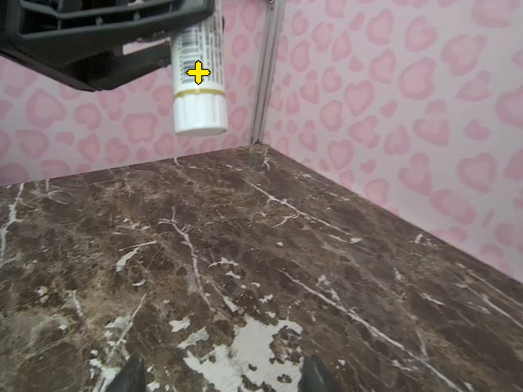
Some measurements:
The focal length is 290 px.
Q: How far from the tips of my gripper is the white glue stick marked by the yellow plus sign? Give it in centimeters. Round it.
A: about 10 cm
